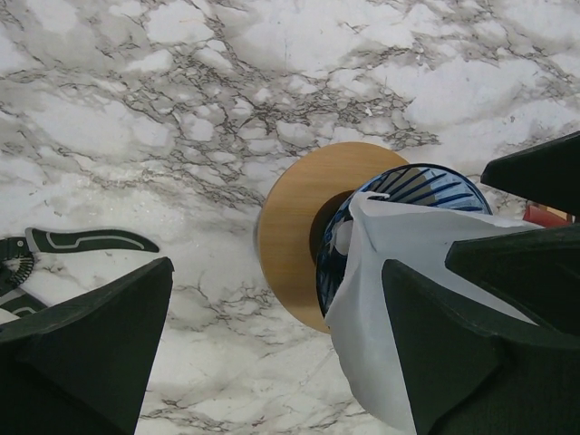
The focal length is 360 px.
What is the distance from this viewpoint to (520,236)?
0.124m

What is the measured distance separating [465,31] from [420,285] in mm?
406

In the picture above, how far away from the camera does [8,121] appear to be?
295 mm

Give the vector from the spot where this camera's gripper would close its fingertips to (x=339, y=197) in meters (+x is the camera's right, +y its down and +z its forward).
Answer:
(0.035, -0.034, 0.066)

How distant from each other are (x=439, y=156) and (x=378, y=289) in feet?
1.003

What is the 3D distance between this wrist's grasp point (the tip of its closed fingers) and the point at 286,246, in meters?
0.060

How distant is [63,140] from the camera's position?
1.003ft

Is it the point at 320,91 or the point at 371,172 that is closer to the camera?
the point at 371,172

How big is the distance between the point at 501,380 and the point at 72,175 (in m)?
0.343

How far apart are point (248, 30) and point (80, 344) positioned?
33.5cm

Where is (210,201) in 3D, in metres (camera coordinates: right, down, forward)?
(-0.078, -0.019, 0.337)

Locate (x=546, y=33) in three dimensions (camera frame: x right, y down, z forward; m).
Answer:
(0.307, -0.228, 0.426)

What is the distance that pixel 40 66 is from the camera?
11.80 inches

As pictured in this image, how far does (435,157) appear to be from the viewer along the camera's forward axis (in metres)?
0.394

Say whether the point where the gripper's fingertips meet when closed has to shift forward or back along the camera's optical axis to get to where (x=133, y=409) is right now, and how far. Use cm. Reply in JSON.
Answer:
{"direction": "back", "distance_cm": 3.7}

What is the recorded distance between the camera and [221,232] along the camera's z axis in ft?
1.116

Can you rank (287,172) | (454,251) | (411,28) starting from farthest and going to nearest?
(411,28)
(287,172)
(454,251)

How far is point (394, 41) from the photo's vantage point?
1.241ft

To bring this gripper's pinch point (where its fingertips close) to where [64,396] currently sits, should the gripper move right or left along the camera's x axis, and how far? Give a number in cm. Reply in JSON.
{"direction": "left", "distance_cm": 4.4}

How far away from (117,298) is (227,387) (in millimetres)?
282

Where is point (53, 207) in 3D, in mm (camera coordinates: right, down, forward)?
(-208, -12, 305)

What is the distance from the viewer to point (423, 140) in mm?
390

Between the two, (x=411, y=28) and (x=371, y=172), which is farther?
(x=411, y=28)

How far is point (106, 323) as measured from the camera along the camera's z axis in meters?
0.096

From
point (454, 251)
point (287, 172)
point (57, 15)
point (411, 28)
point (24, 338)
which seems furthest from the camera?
point (411, 28)

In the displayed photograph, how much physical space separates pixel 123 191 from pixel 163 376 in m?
0.176

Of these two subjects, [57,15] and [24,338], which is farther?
[57,15]
